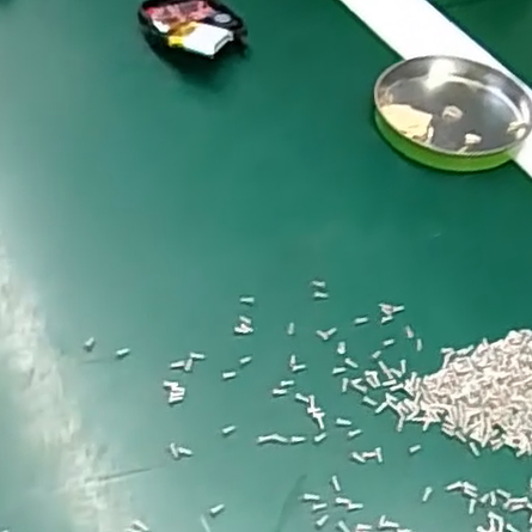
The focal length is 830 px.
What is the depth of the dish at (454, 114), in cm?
35.2
